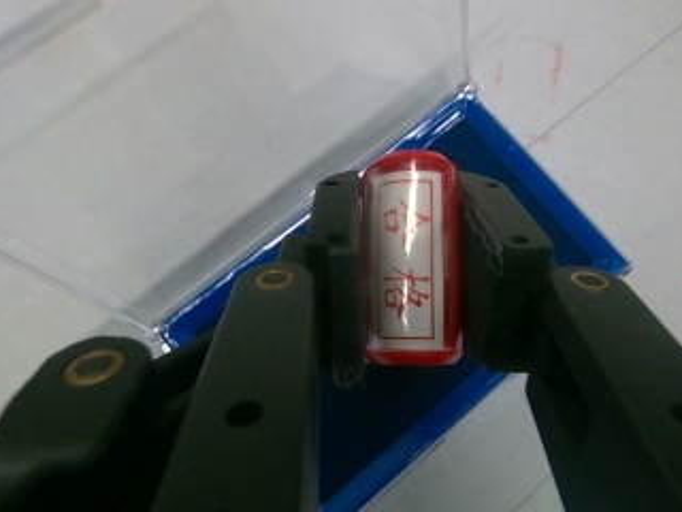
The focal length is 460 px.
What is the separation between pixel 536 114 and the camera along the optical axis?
175 mm

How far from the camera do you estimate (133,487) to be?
0.060 meters

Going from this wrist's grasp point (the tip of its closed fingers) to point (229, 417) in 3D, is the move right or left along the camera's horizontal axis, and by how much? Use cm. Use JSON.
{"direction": "left", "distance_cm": 2.6}

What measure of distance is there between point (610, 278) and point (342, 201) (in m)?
0.054

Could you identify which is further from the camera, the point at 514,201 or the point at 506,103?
the point at 506,103

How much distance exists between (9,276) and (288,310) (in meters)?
0.147

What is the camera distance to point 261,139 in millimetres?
177

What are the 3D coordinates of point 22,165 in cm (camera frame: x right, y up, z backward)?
(-11.7, 3.3, -17.9)

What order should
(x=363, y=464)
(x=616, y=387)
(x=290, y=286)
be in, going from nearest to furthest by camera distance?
(x=616, y=387), (x=290, y=286), (x=363, y=464)

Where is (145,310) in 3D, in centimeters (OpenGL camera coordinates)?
(-6.8, -1.9, -16.7)

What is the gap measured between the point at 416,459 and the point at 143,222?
0.127m

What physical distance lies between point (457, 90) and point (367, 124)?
0.124 ft

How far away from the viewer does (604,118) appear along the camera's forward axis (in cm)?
17.3

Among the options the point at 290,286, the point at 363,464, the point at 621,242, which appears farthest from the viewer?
the point at 621,242

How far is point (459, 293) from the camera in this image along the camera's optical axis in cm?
10.0

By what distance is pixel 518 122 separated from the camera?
0.572 ft

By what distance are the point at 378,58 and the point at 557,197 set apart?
87mm

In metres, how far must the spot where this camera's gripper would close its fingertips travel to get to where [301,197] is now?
0.073

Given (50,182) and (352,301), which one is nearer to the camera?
(352,301)

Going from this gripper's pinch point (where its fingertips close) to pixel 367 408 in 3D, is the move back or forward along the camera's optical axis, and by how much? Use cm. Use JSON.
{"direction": "forward", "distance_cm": 3.7}

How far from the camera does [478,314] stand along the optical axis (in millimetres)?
91

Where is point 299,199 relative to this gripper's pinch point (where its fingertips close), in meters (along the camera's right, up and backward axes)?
(-0.028, 0.016, -0.065)

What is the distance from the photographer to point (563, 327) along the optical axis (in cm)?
7.0

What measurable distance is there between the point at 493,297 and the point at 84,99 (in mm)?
174

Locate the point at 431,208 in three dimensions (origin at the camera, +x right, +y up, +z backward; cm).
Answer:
(2.0, 1.1, -10.0)

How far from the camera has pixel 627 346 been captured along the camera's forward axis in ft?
0.202
